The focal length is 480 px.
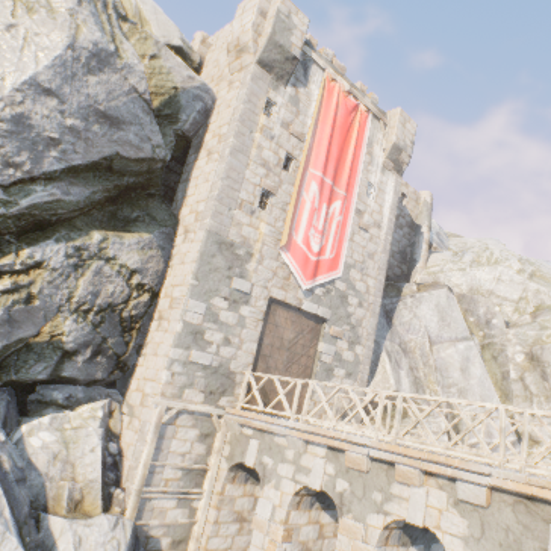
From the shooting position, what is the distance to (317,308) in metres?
18.6

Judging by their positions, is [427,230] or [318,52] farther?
[427,230]

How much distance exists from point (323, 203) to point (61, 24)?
9869mm

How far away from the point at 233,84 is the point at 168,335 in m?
9.47

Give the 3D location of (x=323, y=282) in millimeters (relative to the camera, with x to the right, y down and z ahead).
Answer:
(1977, 251, 18913)

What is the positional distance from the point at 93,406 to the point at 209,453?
145 inches

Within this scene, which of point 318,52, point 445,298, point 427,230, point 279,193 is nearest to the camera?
point 279,193

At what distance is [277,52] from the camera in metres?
17.8

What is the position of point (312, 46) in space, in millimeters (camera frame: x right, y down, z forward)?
(1605, -9270, 19445)

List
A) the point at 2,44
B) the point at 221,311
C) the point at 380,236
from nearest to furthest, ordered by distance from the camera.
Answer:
the point at 2,44 → the point at 221,311 → the point at 380,236

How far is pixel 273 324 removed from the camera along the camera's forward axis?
697 inches

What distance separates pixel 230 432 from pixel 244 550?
12.1 feet

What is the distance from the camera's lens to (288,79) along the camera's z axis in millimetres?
18327

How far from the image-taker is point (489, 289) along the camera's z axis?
1079 inches

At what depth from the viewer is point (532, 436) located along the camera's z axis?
22060 mm

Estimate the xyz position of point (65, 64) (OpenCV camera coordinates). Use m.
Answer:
(-5.34, -5.54, 13.64)

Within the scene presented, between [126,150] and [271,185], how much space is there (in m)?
4.87

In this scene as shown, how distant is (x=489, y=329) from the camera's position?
26.0 meters

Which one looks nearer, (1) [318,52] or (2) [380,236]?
(1) [318,52]

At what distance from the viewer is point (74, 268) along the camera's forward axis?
14.3 m

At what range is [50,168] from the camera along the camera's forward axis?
1337 centimetres

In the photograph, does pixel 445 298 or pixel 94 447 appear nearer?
pixel 94 447

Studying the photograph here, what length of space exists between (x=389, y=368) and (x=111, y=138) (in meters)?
14.5
